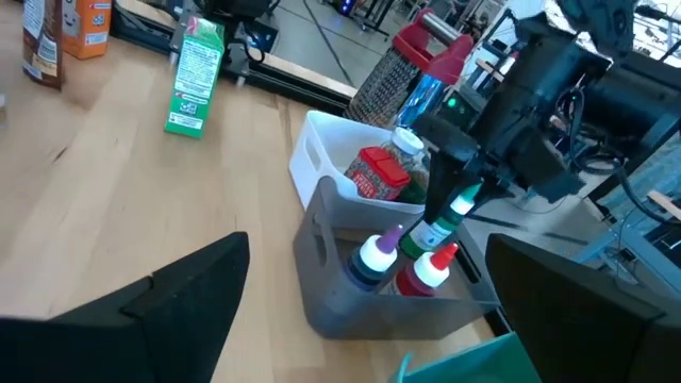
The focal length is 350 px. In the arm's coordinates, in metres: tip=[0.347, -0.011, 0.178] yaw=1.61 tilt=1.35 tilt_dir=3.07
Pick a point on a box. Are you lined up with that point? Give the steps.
Box: at (202, 51)
Going straight down, the gripper lands: below the image
Gap right in the image ≈ -0.134 m
Gap up in the image ≈ 0.297 m
Image right, in the arm's axes = (cos(yaw), sin(yaw)) = (cos(1.61), sin(1.61)) = (-0.039, 0.999)
Image up, in the arm's axes = (-sin(yaw), cos(yaw)) = (-0.999, -0.039)
Move = gap right × image right + gap up × image up = -0.134 × (-0.039, 0.999) + 0.297 × (-0.999, -0.039) = (-0.291, -0.145) m
Target = tip + move = (0.347, -0.011) + (-0.291, -0.145) = (0.056, -0.156) m
Length of the move = √((-0.291)² + (-0.145)²) = 0.325 m
Lined up (within 0.02 m)? 0.325 ≥ 0.02, so no
